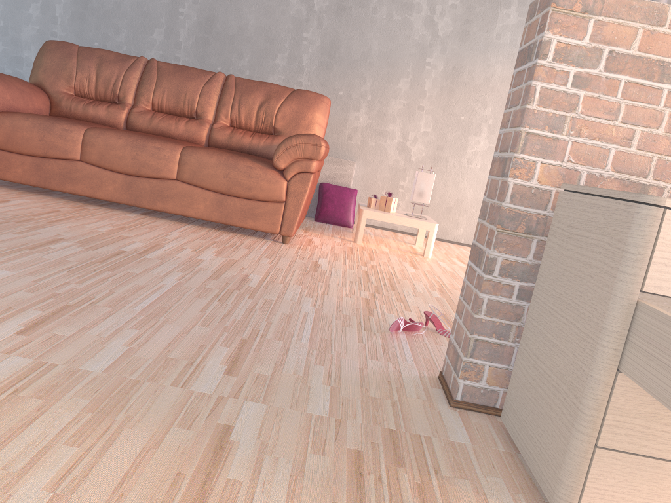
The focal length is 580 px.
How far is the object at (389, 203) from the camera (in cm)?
414.4
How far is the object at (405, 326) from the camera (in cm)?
207.4
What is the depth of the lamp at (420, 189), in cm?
416.0
